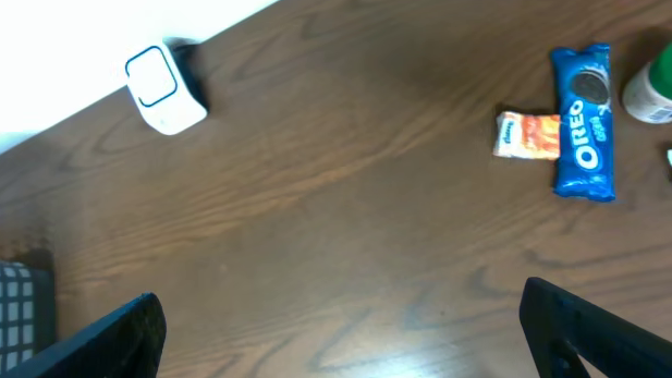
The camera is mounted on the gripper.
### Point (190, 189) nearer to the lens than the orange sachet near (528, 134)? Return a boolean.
false

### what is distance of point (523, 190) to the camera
It's about 451mm away.

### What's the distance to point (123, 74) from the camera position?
The depth is 643mm.

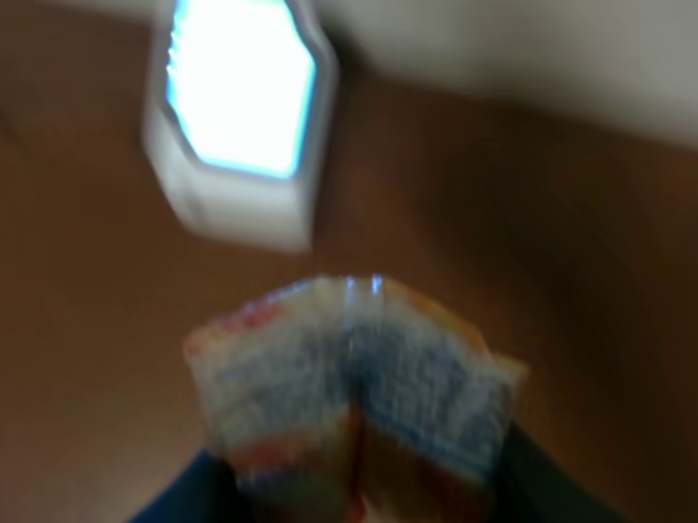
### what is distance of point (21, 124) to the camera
It's about 327mm away.

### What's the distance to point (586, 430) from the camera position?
The depth is 312mm.

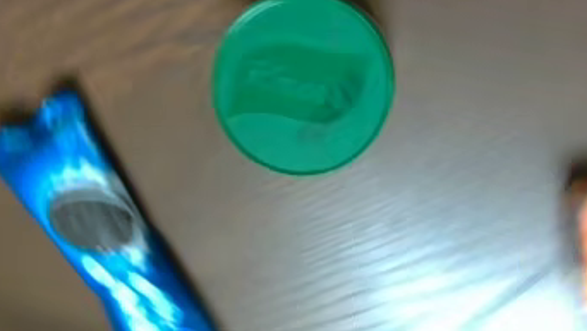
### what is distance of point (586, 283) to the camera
It's about 285mm away.

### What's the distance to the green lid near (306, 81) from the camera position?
The depth is 198mm.

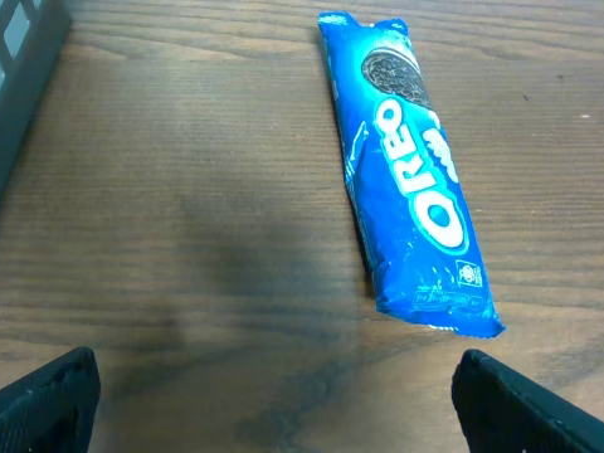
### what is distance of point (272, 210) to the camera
It's about 210mm away.

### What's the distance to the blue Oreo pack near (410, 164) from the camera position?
The depth is 202mm.

